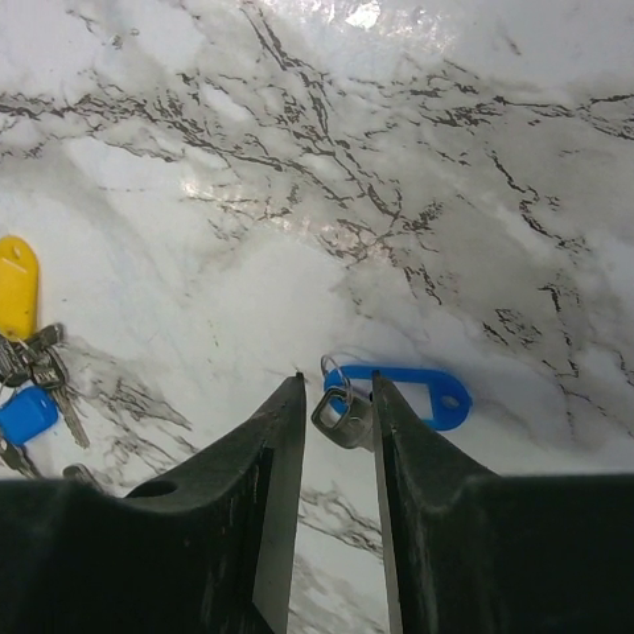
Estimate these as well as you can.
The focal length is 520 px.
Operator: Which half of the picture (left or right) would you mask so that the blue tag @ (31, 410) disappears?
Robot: Left
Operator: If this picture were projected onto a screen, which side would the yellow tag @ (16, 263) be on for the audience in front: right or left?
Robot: Left
